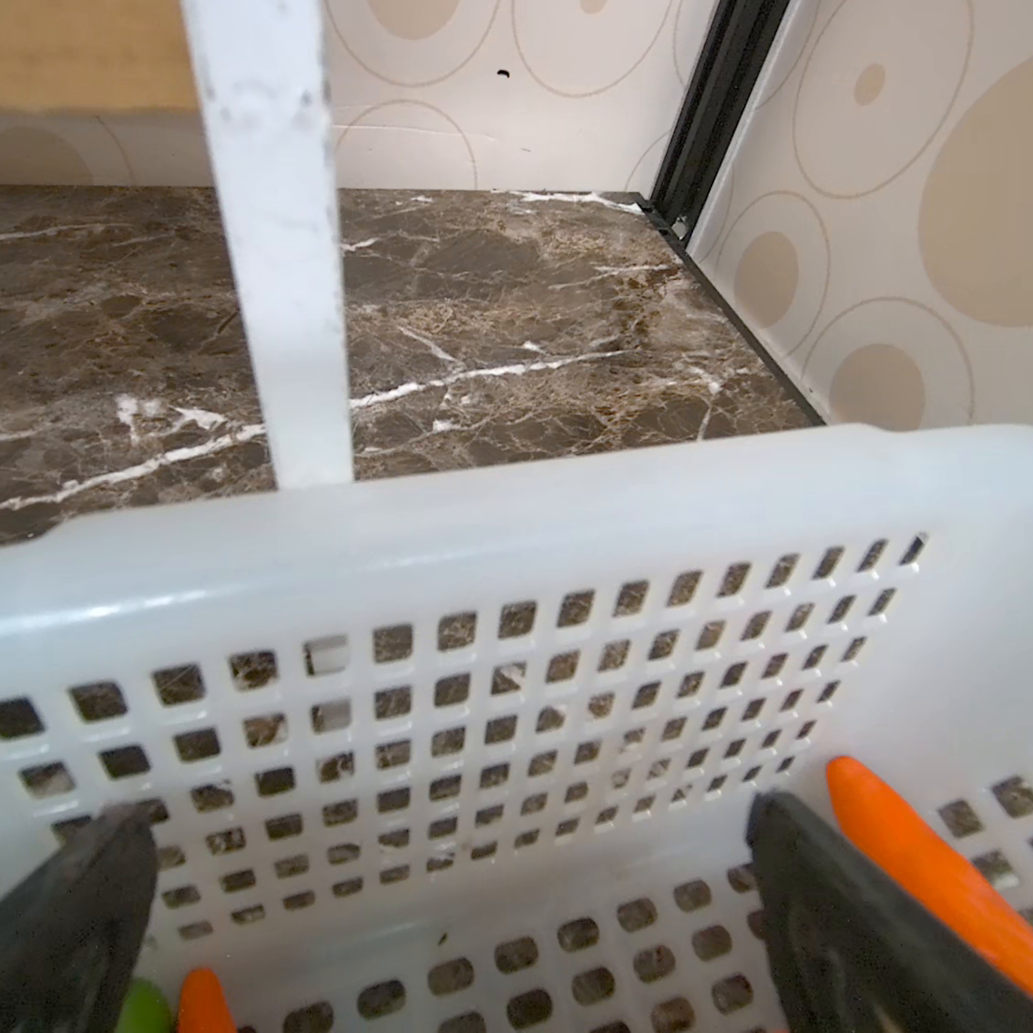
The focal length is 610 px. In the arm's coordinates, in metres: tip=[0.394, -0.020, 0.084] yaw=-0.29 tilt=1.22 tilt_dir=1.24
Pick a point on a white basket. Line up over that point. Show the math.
White basket: at (984, 609)
Spot straight below the gripper: (420, 911)
Offset right in the image ~ 0.114 m
Offset up in the image ~ 0.041 m
Image right, in the arm's axes = (cos(yaw), sin(yaw)) = (cos(-0.29), sin(-0.29)) = (0.958, -0.286)
Image up, in the arm's axes = (-sin(yaw), cos(yaw)) = (0.286, 0.958)
Move = offset right * image right + offset up * image up = 0.114 * (0.958, -0.286) + 0.041 * (0.286, 0.958) = (0.121, 0.007) m
Goal = tip + move = (0.394, -0.020) + (0.121, 0.007) = (0.515, -0.013) m
Length of the move = sqrt(0.121**2 + 0.007**2) = 0.121 m
Lined up already (within 0.02 m)? 0.121 >= 0.02, so no
